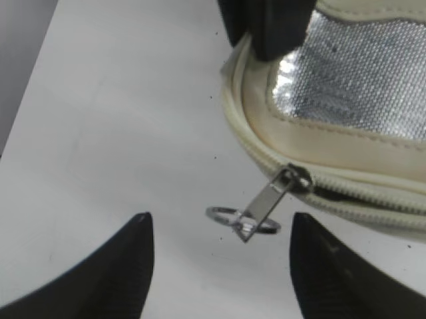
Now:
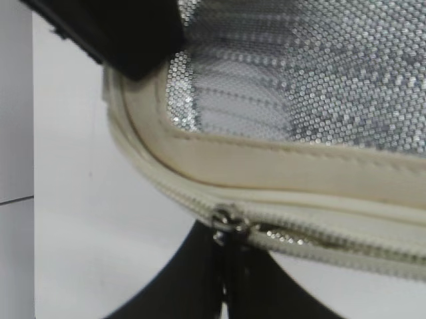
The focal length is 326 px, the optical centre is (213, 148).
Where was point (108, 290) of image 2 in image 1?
[56, 265]
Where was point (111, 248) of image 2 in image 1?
[74, 222]
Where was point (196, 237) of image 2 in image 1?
on the gripper
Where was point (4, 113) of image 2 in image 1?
[5, 64]
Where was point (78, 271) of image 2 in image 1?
[28, 239]
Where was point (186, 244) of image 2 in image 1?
on the gripper
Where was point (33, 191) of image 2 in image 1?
[3, 148]
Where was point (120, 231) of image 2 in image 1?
[89, 208]
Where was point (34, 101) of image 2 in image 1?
[40, 62]
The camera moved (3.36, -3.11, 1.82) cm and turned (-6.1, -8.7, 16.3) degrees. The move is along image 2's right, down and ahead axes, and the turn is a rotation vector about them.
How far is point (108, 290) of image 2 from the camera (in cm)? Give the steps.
Match in image 1: (56, 265)
Lens distortion: small
Without the rotation = (56, 265) rotated by (6.1, 8.7, -16.3) degrees = (147, 252)
Disparity in x = 147 - 108 = 39 px
Pixels from centre = 147 - 213 = -66 px
Depth = (focal length * move right - pixels from centre * move ahead) / disparity = (326 * 3.36 - (-66) * 1.82) / 39 = (1095.36 - (-120.12)) / 39 = 1215.48 / 39 = 31.2 cm
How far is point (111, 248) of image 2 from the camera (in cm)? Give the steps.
Match in image 1: (74, 222)
Lens distortion: small
Without the rotation = (74, 222) rotated by (6.1, 8.7, -16.3) degrees = (151, 211)
Disparity in x = 151 - 111 = 40 px
Pixels from centre = 151 - 213 = -62 px
Depth = (focal length * move right - pixels from centre * move ahead) / disparity = (326 * 3.36 - (-62) * 1.82) / 40 = (1095.36 - (-112.84)) / 40 = 1208.2 / 40 = 30.2 cm
